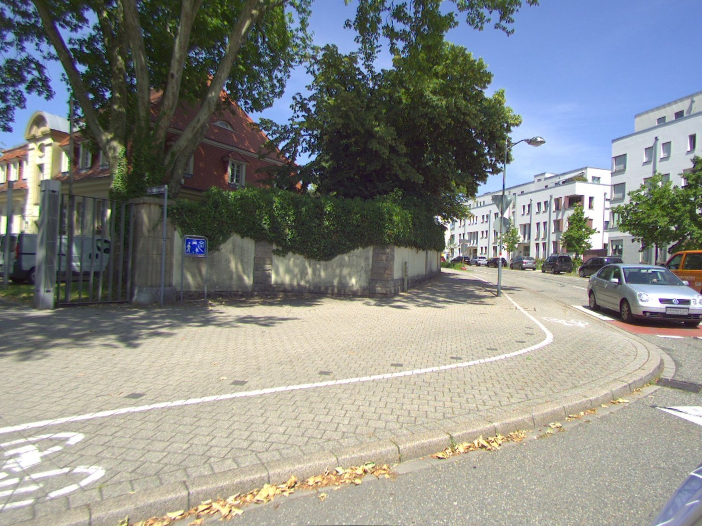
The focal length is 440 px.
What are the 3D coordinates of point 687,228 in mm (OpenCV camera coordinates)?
(16968, -1699, 21796)

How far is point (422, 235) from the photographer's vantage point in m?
17.6

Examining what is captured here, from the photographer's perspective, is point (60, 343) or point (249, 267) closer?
point (60, 343)

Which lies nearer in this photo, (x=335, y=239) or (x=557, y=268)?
(x=335, y=239)

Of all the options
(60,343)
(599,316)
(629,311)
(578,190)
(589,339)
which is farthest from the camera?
(578,190)

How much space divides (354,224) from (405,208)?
2.94 metres

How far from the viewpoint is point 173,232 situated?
42.0ft

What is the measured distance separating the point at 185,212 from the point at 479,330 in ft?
29.6

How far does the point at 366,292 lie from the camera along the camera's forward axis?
14.5m

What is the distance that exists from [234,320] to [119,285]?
6.82 meters

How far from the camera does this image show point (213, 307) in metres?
11.5

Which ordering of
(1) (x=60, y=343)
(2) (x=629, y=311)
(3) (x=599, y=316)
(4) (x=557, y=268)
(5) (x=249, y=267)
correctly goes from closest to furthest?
1. (1) (x=60, y=343)
2. (2) (x=629, y=311)
3. (3) (x=599, y=316)
4. (5) (x=249, y=267)
5. (4) (x=557, y=268)

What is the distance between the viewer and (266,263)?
564 inches

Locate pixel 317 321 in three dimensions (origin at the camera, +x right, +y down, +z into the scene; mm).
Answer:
(-705, 1209, 9363)

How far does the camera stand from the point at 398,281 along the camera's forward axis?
1537 centimetres

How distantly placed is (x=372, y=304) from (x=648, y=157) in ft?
139

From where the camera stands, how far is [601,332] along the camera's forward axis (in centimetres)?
883

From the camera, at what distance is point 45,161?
26586 millimetres

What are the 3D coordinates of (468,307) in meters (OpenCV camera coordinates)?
(3.35, 1.23, 12.35)

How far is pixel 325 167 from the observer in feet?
60.5

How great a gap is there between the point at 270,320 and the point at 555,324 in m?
6.38

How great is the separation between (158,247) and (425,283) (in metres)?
10.9

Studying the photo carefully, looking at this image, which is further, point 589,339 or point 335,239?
point 335,239
